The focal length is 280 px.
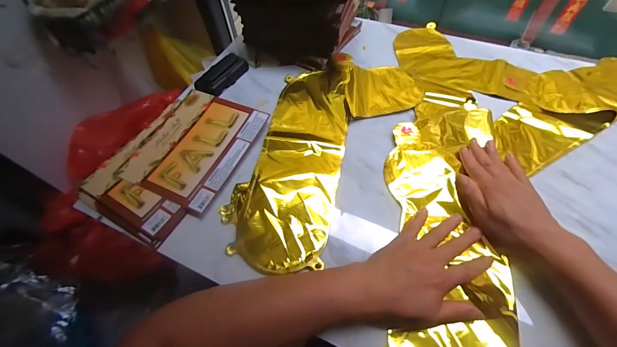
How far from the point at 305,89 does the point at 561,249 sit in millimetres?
408

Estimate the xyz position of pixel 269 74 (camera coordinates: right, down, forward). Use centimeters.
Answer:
(-7.6, -19.2, 54.3)

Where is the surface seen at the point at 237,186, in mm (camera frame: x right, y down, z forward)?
(-103, 19, 409)

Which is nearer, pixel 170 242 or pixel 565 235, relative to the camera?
pixel 565 235

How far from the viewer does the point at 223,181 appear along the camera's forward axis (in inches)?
16.09

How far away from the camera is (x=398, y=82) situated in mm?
493

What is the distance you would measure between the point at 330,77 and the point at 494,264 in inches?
14.83

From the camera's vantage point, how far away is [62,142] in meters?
0.79

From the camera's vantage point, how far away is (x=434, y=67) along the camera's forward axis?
52.9 centimetres

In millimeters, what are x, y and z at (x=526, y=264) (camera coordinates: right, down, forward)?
(250, 105, 323)

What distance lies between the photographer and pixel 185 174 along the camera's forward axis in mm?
418

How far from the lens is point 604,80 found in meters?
0.48

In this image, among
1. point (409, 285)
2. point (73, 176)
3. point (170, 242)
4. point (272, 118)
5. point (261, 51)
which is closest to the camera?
point (409, 285)

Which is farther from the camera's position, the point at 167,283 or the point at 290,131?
the point at 167,283

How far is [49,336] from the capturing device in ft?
2.35

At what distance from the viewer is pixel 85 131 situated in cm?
73.7

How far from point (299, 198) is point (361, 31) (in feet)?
1.36

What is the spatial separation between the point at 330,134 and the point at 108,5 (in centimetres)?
59.5

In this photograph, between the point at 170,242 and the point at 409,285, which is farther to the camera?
the point at 170,242

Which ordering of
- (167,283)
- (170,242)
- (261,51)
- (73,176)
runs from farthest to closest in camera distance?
(167,283)
(73,176)
(261,51)
(170,242)

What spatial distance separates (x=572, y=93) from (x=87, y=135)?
41.04 inches

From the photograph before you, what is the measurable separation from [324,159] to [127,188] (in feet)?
0.95

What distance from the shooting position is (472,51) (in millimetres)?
545
